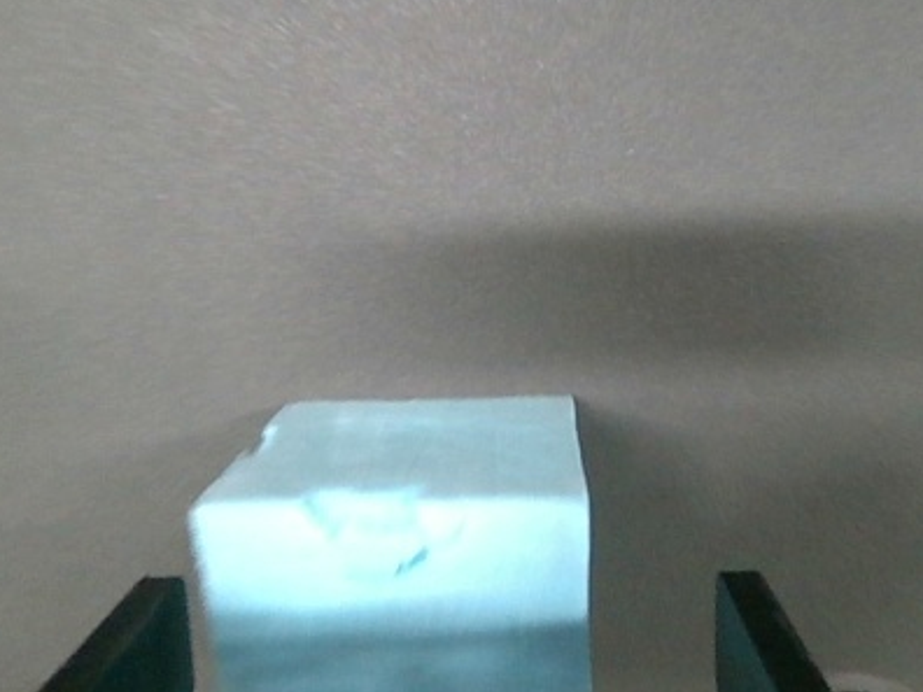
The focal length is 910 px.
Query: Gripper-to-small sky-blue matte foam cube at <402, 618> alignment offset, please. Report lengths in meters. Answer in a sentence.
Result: The move is 0.006 m left and 0.017 m up.
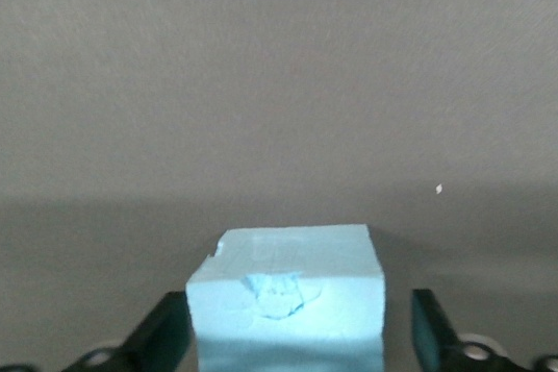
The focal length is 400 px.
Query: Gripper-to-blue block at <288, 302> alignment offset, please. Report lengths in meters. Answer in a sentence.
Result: The move is 0.002 m left and 0.022 m up.
